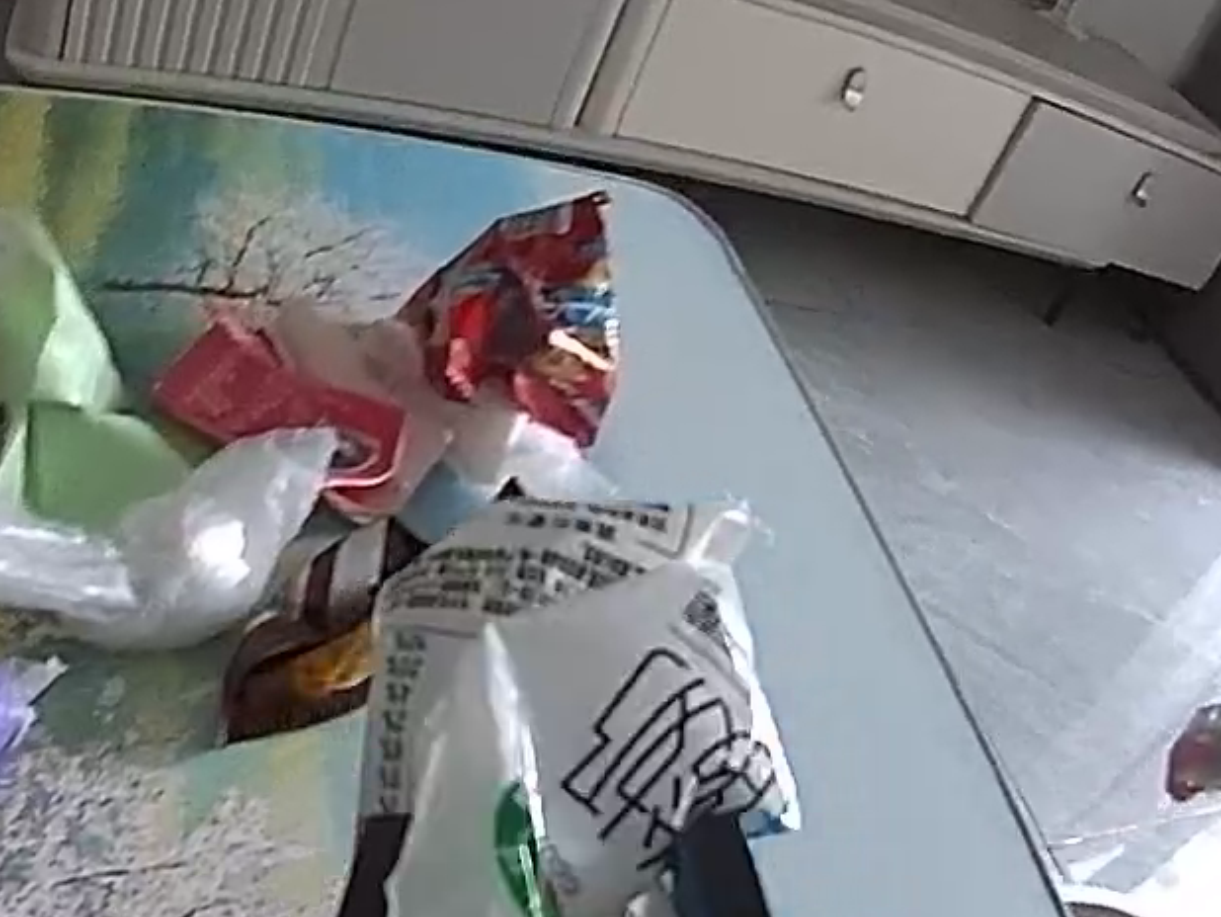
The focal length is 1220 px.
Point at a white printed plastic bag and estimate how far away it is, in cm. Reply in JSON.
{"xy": [568, 684], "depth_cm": 12.6}
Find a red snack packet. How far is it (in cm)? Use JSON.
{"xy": [512, 319], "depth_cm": 32.7}
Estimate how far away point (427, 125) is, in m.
1.290
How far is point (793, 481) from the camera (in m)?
0.408
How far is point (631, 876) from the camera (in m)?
0.118
